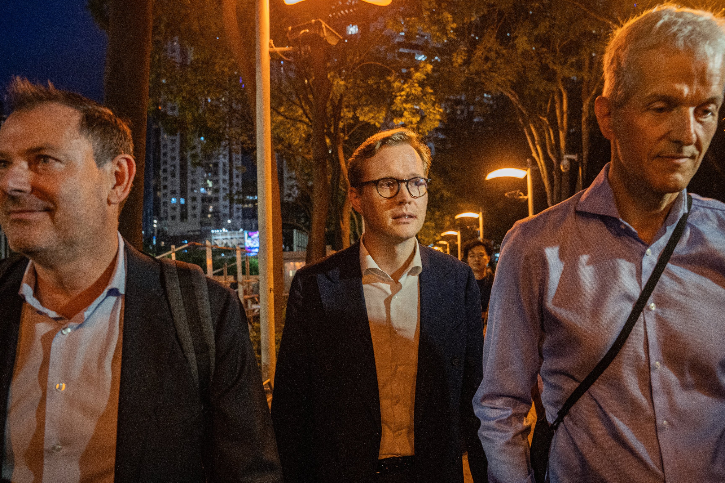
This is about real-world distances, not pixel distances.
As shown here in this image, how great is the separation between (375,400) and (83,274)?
134 cm

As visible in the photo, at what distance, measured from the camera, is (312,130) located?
478 inches

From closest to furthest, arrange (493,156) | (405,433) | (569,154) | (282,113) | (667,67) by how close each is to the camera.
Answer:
(667,67), (405,433), (569,154), (282,113), (493,156)

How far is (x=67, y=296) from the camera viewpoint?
1.95 metres

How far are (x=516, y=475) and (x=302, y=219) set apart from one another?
43501mm

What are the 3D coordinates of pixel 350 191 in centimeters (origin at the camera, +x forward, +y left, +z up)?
(303, 7, 29)

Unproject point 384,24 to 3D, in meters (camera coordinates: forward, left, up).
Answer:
(13.81, -0.59, 5.76)

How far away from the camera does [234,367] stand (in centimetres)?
193

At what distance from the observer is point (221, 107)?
15682 mm

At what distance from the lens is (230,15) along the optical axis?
8.50 metres

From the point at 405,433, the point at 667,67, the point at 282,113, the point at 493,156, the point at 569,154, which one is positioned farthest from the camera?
the point at 493,156

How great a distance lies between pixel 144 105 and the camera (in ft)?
12.6

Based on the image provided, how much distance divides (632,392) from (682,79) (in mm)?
995

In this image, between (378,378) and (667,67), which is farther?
(378,378)

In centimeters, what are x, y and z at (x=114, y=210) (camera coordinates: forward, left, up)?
(201, 93, 11)

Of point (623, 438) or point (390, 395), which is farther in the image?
point (390, 395)

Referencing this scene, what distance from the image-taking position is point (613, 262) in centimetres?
172

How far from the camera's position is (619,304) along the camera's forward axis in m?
1.66

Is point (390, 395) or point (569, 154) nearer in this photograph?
point (390, 395)

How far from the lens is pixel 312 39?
304 inches

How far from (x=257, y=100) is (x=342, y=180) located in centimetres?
1254

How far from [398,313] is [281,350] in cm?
63

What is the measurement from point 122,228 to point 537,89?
41.8 ft
